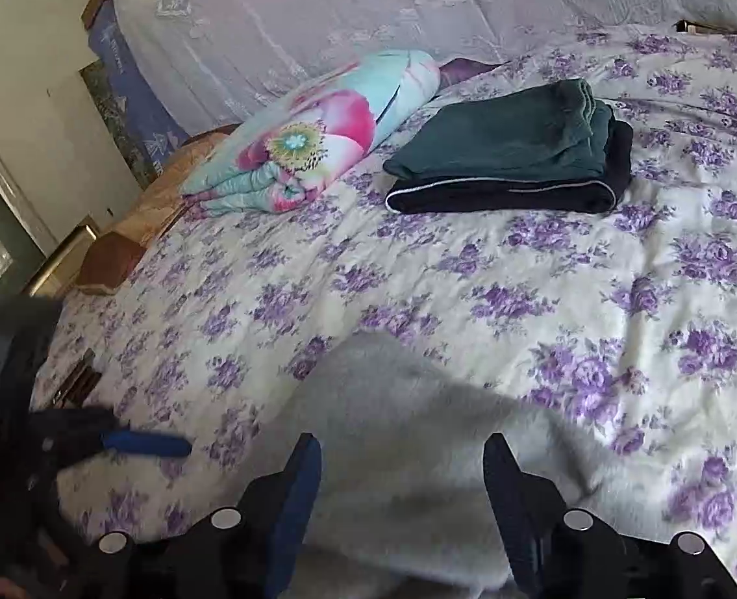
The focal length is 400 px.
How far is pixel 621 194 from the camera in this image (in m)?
0.322

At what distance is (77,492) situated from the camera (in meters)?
0.331

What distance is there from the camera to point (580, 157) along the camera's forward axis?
32.0 centimetres

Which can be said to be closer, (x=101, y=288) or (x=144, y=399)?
(x=144, y=399)

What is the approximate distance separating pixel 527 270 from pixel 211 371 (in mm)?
317

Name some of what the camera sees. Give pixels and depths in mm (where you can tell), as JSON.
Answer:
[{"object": "grey pants", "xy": [400, 549]}, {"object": "flowered pillow", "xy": [323, 127], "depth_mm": 554}, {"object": "floral bedspread", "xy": [693, 303], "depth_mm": 214}]

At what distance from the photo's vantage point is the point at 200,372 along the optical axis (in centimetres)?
39.1

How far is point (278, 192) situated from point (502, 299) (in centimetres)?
39.8

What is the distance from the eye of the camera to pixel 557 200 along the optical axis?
0.344m

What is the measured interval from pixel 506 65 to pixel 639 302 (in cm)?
57.0

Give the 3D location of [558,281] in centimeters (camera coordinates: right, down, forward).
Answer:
(14.4, -1.6, 28.2)

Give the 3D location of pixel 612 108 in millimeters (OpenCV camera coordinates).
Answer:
(321, -271, 425)

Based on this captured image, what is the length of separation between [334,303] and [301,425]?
170 mm

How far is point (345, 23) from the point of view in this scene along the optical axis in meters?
0.719

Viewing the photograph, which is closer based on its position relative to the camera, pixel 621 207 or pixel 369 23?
pixel 621 207

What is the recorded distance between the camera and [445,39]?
2.176 ft

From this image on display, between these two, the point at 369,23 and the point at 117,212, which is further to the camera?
the point at 117,212

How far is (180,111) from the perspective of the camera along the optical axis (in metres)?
1.107
